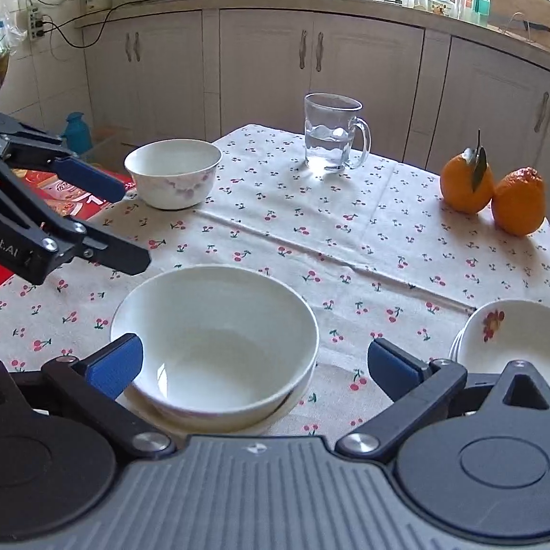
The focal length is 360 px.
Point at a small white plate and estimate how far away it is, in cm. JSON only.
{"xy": [505, 331], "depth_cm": 23.1}
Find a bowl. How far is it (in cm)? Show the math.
Pixel: (169, 161)
Edge pixels: (130, 174), (215, 174)
Span in pixels = 215 − 130 = 85 px
Physical span ≈ 8.9 cm
Depth = focal length × physical span ÷ span in pixels = 360 × 8.9 ÷ 85 = 37.7 cm
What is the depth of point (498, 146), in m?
0.916
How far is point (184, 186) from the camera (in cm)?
35.2
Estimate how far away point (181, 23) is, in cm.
116.9
